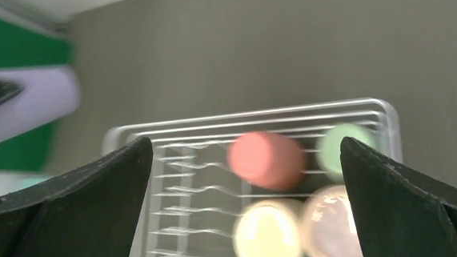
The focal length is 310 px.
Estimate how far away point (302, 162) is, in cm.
43.3
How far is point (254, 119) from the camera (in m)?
0.515
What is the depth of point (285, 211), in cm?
34.8
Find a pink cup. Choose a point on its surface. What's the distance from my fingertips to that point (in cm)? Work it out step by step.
Where the fingertips would meet: at (245, 143), depth ~ 14.9 cm
Pink cup: at (266, 158), depth ~ 35.4 cm
Forward = object depth - fingertip depth = 35.4 - 14.9 = 20.5 cm
Right of the fingertips ~ 1.9 cm
Down from the fingertips ~ 4.5 cm
Total distance = sqrt(forward**2 + right**2 + down**2) = sqrt(20.5**2 + 1.9**2 + 4.5**2) = 21.1 cm
